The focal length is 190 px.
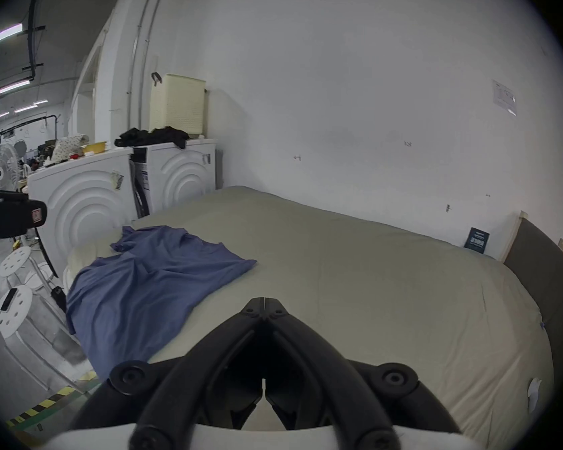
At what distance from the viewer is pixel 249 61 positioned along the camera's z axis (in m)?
1.024

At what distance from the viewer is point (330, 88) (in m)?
0.909

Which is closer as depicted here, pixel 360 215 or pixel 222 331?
pixel 222 331

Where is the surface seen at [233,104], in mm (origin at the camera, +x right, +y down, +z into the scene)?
(-348, -904, 1209)

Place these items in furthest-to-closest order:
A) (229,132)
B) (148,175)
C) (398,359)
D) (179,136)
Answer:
(229,132) > (179,136) > (148,175) > (398,359)

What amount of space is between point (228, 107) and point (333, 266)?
1.338 metres

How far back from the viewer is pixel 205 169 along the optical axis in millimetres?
1228

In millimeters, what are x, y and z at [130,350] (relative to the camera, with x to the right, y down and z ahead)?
(-301, 264, 252)

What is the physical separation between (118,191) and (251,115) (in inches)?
38.68

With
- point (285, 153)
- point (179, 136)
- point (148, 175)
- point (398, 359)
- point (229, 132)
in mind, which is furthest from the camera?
point (229, 132)

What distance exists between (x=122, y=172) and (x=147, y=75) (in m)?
1.305

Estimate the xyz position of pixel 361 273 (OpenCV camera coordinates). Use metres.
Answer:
(0.258, 0.158, 0.573)

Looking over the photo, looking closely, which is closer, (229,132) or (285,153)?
(285,153)

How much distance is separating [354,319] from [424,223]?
0.865m

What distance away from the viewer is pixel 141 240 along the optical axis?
58.0 centimetres

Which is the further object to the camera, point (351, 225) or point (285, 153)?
point (285, 153)

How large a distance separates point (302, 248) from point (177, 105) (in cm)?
125.3

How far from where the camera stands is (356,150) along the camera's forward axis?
0.982 m

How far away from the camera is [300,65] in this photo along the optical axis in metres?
0.911

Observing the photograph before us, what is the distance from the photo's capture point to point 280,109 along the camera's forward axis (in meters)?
1.087

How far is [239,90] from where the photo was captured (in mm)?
1148

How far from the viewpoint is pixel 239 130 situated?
4.170 feet

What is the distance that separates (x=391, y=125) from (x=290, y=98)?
2.070 ft
